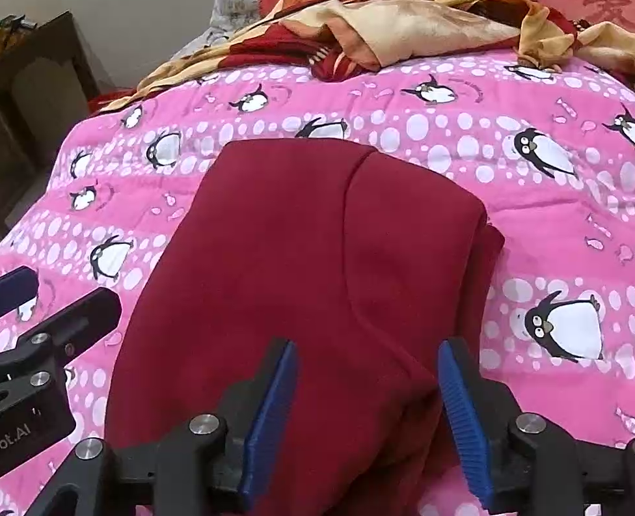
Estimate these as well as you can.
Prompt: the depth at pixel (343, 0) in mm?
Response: 517 mm

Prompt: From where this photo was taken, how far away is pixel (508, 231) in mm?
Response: 248 mm

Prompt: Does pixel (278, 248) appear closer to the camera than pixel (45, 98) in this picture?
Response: Yes

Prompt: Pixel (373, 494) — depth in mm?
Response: 140 mm

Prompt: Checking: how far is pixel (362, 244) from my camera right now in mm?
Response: 204 mm

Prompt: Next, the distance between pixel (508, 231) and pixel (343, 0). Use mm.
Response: 469 mm

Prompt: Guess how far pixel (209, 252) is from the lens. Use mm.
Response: 232 mm

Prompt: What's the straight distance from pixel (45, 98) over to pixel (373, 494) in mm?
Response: 2337 mm

